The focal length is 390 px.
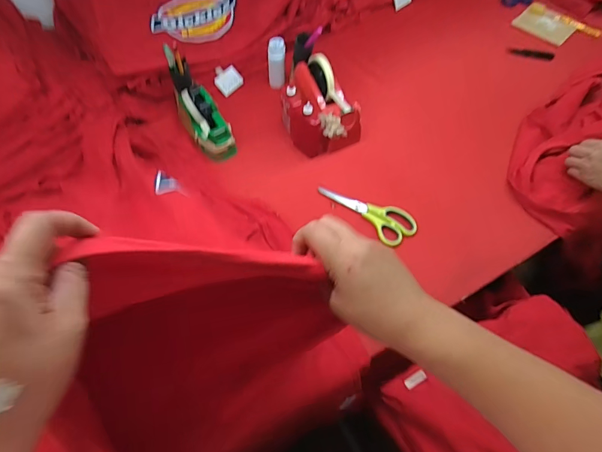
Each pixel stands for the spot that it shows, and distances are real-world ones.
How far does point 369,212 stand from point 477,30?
2.204 ft

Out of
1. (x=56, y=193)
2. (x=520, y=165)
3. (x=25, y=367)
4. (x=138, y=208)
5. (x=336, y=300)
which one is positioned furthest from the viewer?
(x=520, y=165)

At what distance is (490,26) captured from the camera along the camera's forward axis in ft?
3.404

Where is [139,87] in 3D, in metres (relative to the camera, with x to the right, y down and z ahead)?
(-0.340, -0.289, 0.783)

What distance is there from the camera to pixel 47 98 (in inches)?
27.50

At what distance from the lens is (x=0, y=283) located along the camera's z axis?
0.687 ft

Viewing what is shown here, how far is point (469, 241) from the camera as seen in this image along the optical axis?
0.723m

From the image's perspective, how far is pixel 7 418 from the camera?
195mm

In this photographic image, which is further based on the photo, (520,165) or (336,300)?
(520,165)

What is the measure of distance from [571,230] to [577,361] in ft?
0.715

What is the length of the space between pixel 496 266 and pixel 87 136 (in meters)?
0.770

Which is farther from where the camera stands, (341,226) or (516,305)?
(516,305)

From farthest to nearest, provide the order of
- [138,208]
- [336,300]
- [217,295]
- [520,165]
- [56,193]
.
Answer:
[520,165] → [56,193] → [138,208] → [217,295] → [336,300]

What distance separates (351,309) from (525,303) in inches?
19.61

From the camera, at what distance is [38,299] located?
21.8 cm

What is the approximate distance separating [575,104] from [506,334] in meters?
0.490

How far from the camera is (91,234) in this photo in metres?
0.269

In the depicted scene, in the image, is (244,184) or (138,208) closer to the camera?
(138,208)

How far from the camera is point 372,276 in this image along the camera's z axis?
34.5 centimetres

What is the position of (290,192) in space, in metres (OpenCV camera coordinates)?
(-0.023, -0.066, 0.752)

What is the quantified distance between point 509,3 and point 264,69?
0.665 m

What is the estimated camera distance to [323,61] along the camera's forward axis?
0.742m

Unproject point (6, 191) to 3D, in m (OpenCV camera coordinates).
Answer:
(-0.560, -0.066, 0.690)
